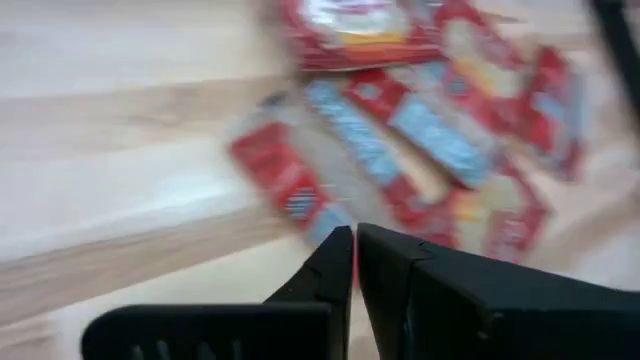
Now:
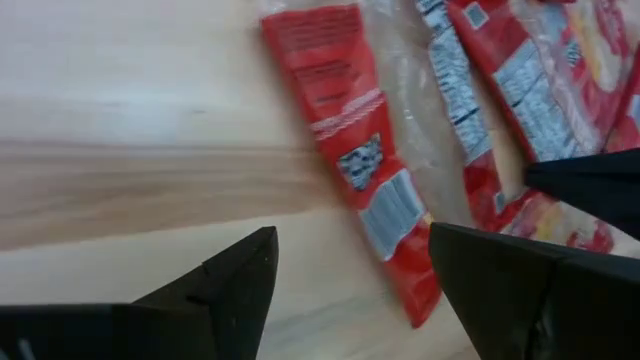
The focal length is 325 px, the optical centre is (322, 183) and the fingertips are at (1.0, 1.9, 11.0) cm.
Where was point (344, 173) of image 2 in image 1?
[292, 213]
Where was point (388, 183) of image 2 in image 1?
[322, 212]
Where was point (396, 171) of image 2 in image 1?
[326, 205]
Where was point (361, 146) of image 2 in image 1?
[297, 196]
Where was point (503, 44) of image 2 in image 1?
[391, 102]
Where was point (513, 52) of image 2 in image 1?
[400, 105]
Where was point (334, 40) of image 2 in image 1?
[268, 145]
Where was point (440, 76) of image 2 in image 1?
[344, 138]
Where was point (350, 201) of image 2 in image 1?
[301, 227]
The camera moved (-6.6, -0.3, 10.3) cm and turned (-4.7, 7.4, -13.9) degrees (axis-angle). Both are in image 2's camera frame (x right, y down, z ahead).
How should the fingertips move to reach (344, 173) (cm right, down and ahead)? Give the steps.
Match in image 1: (292, 213)
Lens distortion: small
With the camera's turn undone = (292, 213) rotated by (4.7, -7.4, 13.9) degrees = (246, 173)
Shift in x = 246 - 344 = -98 px
Pixels from centre = 246 - 322 = -76 px
Depth = (focal length × move right - pixels from centre × move ahead) / shift = (325 × (-6.6) - (-76) × 10.3) / (-98) = (-2145 - (-782.8)) / (-98) = -1362.2 / (-98) = 13.9 cm
Right of the camera = (x - centre x) × depth / focal length = (344 - 322) × 13.9 / 325 = 0.9 cm
Down from the camera = (y - centre y) × depth / focal length = (173 - 183) × 13.9 / 325 = -0.4 cm
Offset = (right, down, depth) - fingertips = (0.9, -0.4, 13.9) - (1.0, 1.9, 11.0) = (-0.1, -2.3, 2.9) cm
Would closing now pinch that exact spot? no
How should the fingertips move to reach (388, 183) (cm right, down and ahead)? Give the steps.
Match in image 1: (322, 212)
Lens distortion: small
With the camera's turn undone = (322, 212) rotated by (4.7, -7.4, 13.9) degrees = (276, 180)
Shift in x = 276 - 388 = -112 px
Pixels from centre = 276 - 322 = -46 px
Depth = (focal length × move right - pixels from centre × move ahead) / shift = (325 × (-6.6) - (-46) × 10.3) / (-112) = (-2145 - (-473.8)) / (-112) = -1671.2 / (-112) = 14.9 cm
Right of the camera = (x - centre x) × depth / focal length = (388 - 322) × 14.9 / 325 = 3.0 cm
Down from the camera = (y - centre y) × depth / focal length = (183 - 183) × 14.9 / 325 = 0.0 cm
Offset = (right, down, depth) - fingertips = (3.0, 0.0, 14.9) - (1.0, 1.9, 11.0) = (2.0, -1.9, 3.9) cm
Would closing now pinch that exact spot? no
